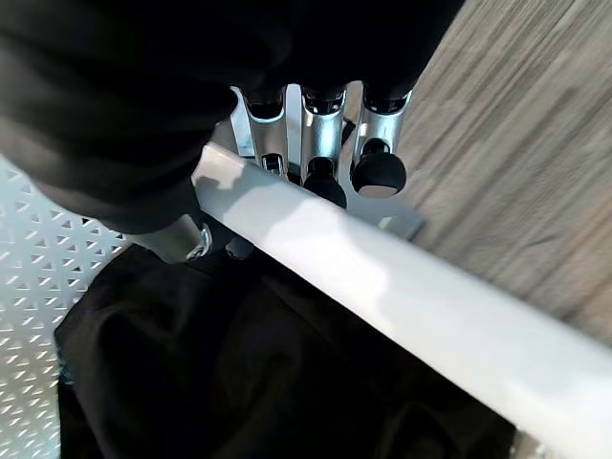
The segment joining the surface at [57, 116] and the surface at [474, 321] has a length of 0.090 m.
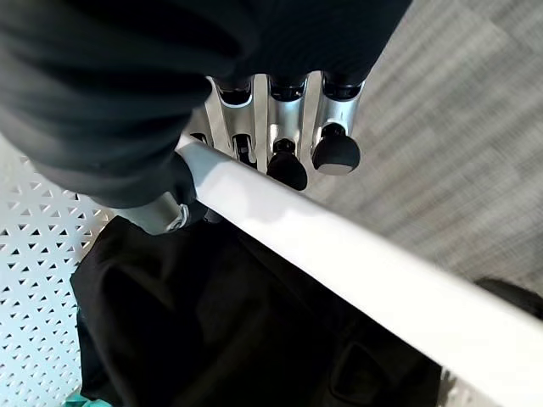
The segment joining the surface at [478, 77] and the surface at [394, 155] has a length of 0.220 m.
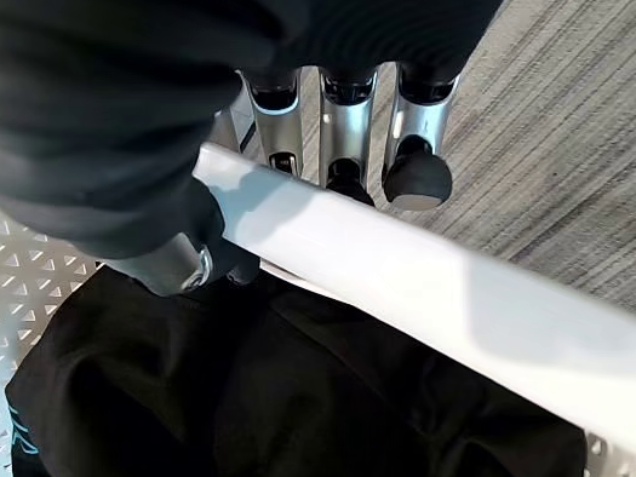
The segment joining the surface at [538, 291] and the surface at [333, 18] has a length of 0.063 m.
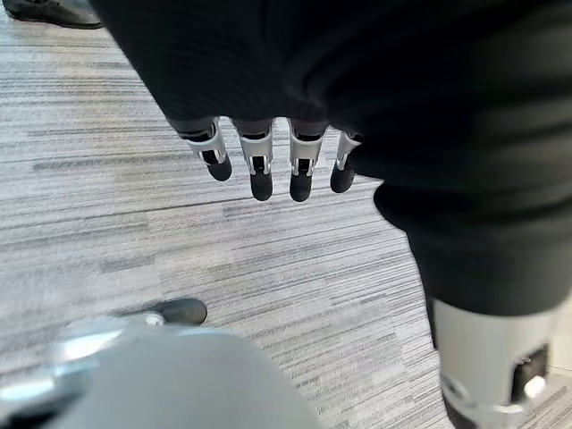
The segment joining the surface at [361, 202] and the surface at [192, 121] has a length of 0.639 m.
